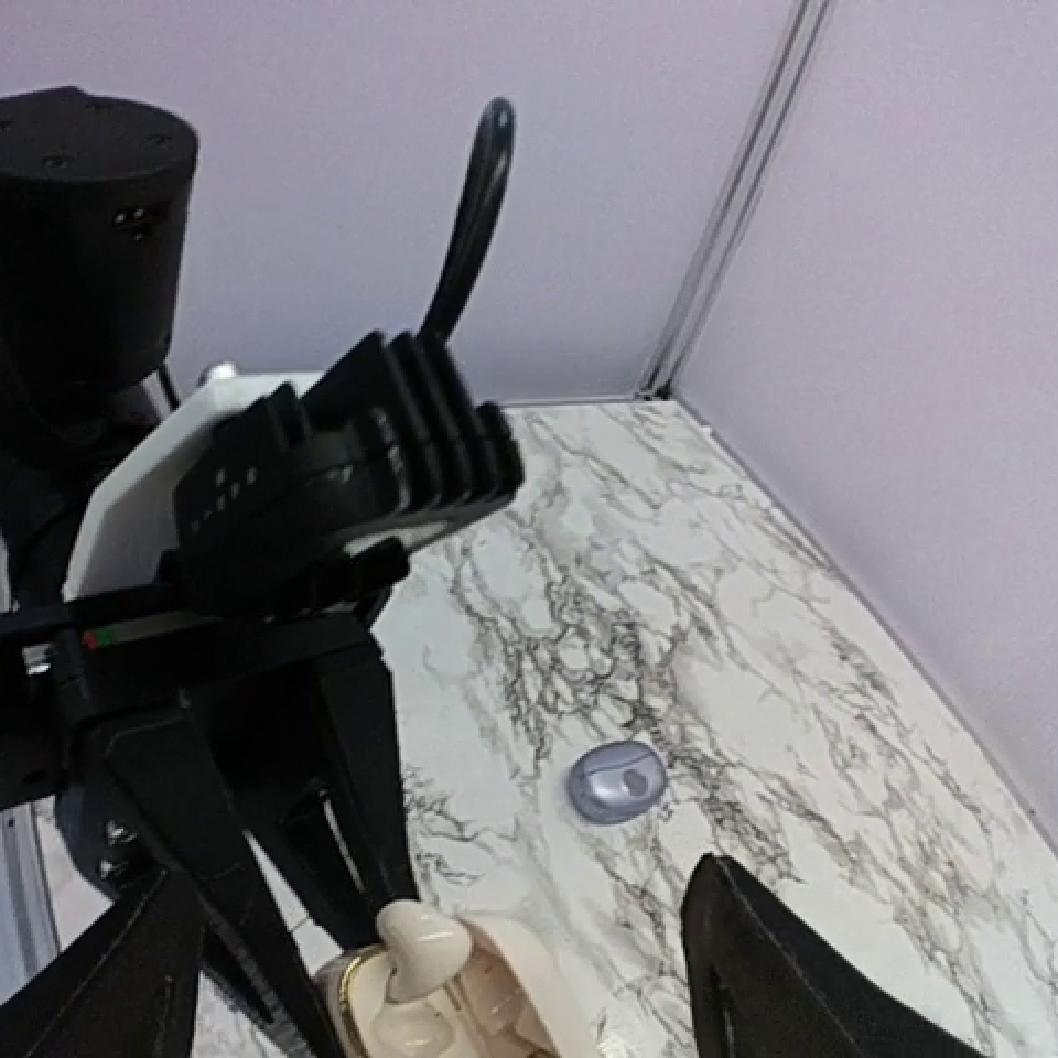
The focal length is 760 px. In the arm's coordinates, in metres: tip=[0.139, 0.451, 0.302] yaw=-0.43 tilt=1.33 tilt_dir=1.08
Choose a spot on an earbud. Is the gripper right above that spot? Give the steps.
Earbud: pixel (428, 946)
Going straight down, the gripper lands at: (393, 987)
Offset right in the image ≈ 0.006 m
Offset up in the image ≈ 0.006 m
Image right, in the arm's axes = (cos(yaw), sin(yaw)) = (cos(-0.43), sin(-0.43)) = (0.909, -0.417)
Image up, in the arm's axes = (-sin(yaw), cos(yaw)) = (0.417, 0.909)
Move = offset right × image right + offset up × image up = 0.006 × (0.909, -0.417) + 0.006 × (0.417, 0.909) = (0.008, 0.003) m
Goal = tip + move = (0.139, 0.451) + (0.008, 0.003) = (0.147, 0.454) m
Length of the move = √(0.008² + 0.003²) = 0.009 m
Lined up (within 0.02 m)? 0.009 < 0.02, so yes
